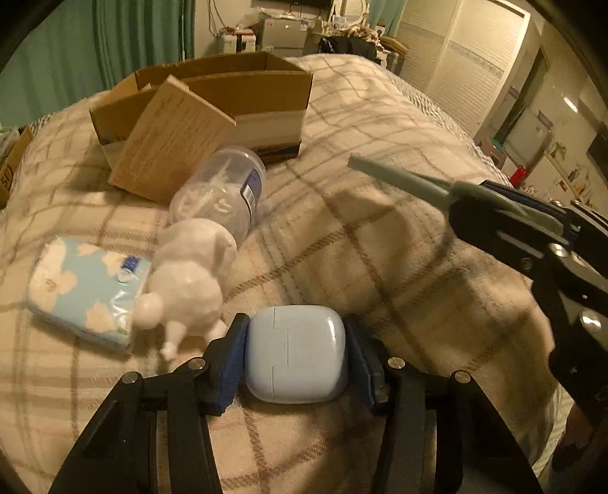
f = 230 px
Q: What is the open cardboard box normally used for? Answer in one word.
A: Storage
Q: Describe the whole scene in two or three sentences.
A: A black gripper holds a small, pale, rounded case above a checked cloth, with another gripper arm holding a pale green item on the right. A floral packet, a white figure, a clear plastic container and an open cardboard box also sit on the cloth. Behind them is a cluttered room with green curtains and white slatted doors.
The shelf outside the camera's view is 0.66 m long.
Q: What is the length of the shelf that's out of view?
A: 0.66 m
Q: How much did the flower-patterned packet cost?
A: Can't tell from the photo.
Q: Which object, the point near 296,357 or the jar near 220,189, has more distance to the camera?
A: My answer is the jar.
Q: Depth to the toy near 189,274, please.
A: The depth is 10.4 centimetres.
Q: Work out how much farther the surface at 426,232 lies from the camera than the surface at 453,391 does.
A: Something like 6.6 centimetres.
